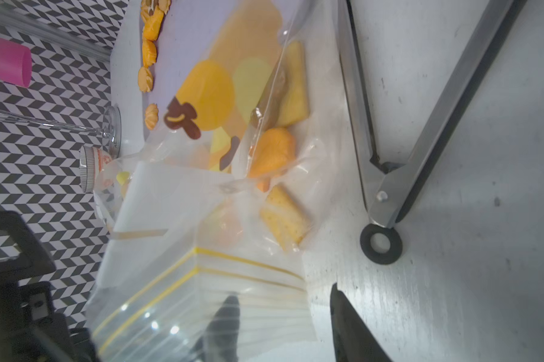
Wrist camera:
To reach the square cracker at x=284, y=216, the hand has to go right.
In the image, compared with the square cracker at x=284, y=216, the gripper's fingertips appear lower.
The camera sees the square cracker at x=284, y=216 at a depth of 15.7cm.
